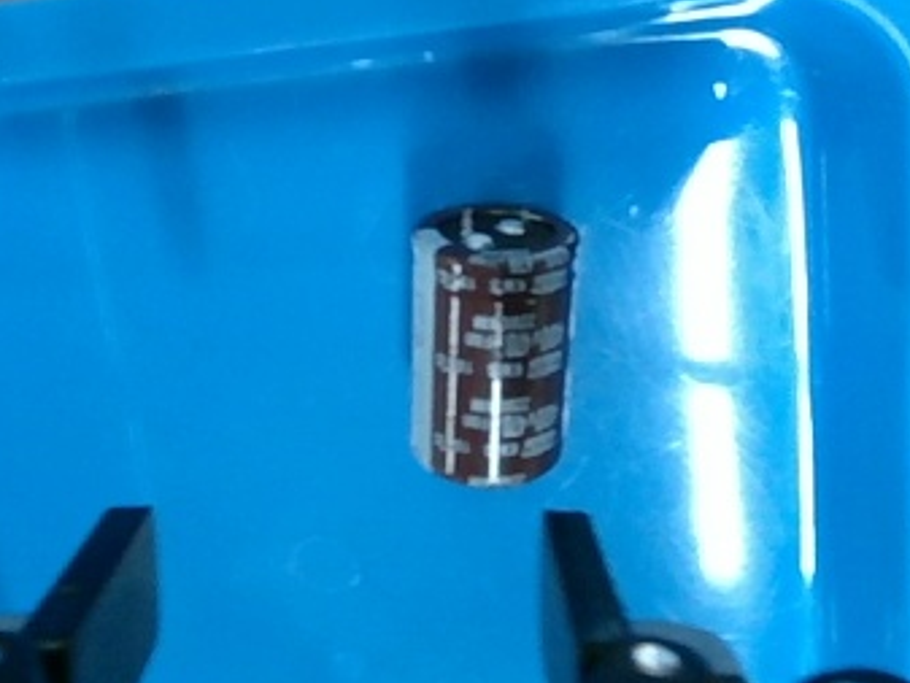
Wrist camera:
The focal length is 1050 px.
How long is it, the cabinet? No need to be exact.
The camera can't see the cabinet from here.
At which pixel can you see a capacitor, and how far away, in cm?
x=492, y=346, 18 centimeters
